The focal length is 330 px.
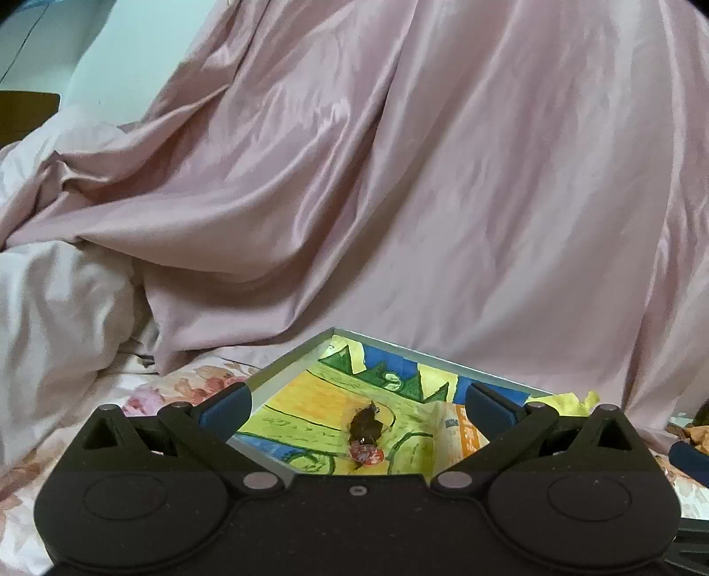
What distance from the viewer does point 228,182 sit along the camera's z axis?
13.91 inches

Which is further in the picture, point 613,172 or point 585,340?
point 585,340

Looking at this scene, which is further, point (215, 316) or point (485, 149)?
point (485, 149)

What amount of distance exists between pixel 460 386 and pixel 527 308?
0.153 metres

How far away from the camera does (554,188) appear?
36.7cm

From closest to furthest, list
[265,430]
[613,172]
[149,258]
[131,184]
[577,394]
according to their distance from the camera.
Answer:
[265,430]
[149,258]
[613,172]
[131,184]
[577,394]

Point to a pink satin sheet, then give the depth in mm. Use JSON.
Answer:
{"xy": [443, 200], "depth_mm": 455}

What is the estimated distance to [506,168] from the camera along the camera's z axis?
410 mm

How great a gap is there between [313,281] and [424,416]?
20.7cm

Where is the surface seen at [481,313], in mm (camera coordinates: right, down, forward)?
(174, 12, 443)

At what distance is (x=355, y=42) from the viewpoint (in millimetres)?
357

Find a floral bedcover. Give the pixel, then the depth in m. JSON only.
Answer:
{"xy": [186, 381], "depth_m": 0.285}

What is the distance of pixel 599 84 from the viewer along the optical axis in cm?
29.0

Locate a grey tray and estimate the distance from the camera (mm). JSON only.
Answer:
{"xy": [288, 360], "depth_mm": 328}

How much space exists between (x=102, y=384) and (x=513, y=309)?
53.4 centimetres

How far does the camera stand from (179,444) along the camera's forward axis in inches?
2.76

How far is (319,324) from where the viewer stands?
46.8 centimetres

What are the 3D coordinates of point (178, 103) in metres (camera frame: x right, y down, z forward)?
(-0.228, -0.257, 0.317)

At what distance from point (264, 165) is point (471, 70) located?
0.346 m

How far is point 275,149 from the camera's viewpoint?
36.6 cm
